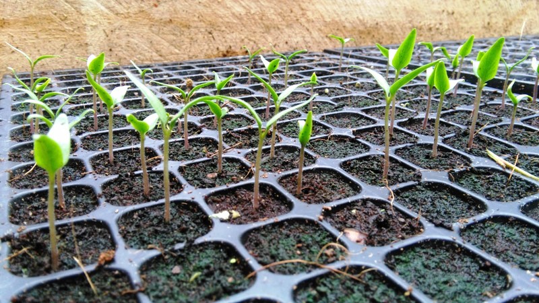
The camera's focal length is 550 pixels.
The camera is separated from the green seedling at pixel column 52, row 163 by 20.3 centimeters.
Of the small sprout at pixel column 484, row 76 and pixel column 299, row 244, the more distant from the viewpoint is the small sprout at pixel column 484, row 76.
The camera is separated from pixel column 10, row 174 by 28.1 centimeters.
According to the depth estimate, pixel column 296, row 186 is 28.1 centimeters from the camera.
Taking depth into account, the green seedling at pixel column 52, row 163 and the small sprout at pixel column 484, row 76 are 23.2 centimeters apart.
